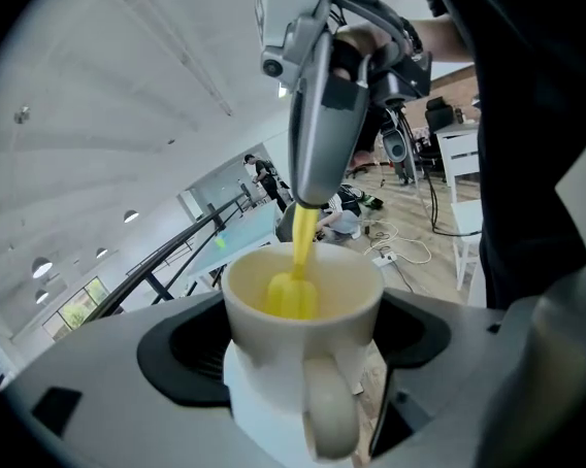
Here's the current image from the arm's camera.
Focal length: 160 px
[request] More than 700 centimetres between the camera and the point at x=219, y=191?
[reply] Nope
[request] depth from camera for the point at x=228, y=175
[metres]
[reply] 5.260 metres
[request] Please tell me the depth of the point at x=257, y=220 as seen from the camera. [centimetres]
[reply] 150.5 centimetres
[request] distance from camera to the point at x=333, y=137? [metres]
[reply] 0.068 metres
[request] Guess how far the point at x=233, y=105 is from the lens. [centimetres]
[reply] 351.5 centimetres
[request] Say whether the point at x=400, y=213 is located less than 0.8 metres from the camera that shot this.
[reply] Nope
